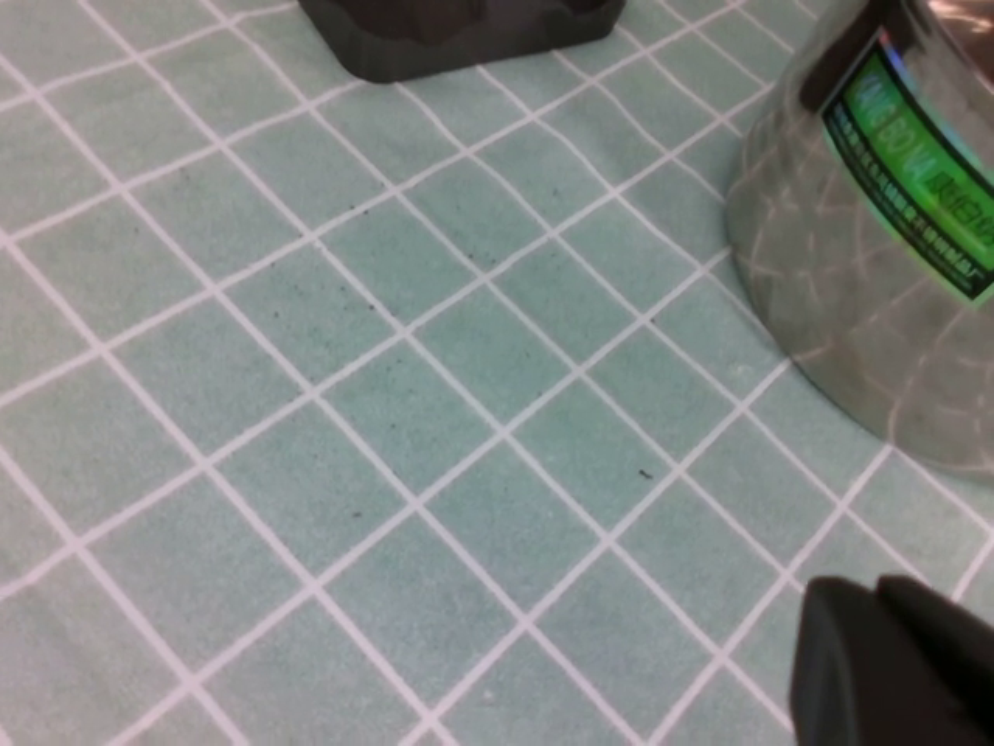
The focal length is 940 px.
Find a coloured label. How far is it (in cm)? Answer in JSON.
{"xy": [915, 171], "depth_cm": 28.2}
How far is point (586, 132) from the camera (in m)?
0.384
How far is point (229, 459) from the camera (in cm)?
26.9
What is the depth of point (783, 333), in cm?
34.9
